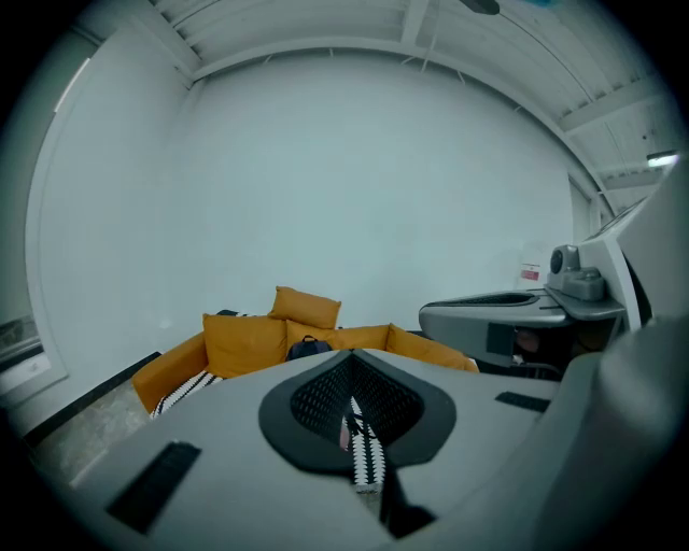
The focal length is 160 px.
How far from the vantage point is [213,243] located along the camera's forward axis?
882 mm

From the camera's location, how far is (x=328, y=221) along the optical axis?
869mm

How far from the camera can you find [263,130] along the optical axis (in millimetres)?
801

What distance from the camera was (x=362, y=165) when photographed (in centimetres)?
83.1

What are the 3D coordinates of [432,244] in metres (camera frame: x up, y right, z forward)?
(0.170, 0.508, 0.877)

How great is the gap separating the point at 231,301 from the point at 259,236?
46.9 cm

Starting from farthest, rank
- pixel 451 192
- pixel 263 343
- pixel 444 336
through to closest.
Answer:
1. pixel 451 192
2. pixel 263 343
3. pixel 444 336

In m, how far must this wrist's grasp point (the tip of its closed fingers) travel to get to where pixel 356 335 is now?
0.709

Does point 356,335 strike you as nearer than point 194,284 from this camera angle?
Yes

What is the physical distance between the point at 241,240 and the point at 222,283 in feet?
1.043

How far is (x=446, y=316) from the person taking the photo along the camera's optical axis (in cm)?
9.8

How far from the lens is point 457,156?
808mm

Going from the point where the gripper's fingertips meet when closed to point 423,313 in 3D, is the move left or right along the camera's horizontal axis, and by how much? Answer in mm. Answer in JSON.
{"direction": "right", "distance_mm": 54}

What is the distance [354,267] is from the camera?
0.895 m

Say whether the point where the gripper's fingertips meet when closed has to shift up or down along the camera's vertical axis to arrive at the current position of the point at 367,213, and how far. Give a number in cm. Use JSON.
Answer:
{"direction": "up", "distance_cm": 38.8}

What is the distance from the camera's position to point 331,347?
0.715m

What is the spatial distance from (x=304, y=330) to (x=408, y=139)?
1269 millimetres

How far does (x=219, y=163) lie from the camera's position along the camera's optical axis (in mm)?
822

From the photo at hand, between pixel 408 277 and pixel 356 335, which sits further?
pixel 408 277

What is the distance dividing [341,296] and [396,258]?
376mm

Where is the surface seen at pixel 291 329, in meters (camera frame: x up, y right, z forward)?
(-0.275, -0.266, 0.751)

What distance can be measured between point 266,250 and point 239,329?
1.547 feet

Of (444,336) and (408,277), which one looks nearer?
(444,336)

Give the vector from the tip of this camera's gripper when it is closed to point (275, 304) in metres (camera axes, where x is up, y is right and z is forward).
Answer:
(-0.106, -0.378, 0.697)

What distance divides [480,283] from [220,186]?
1.846 m

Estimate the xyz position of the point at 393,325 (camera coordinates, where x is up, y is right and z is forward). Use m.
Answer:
(-0.264, 0.244, 0.787)

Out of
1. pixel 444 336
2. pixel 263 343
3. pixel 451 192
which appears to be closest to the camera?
pixel 444 336
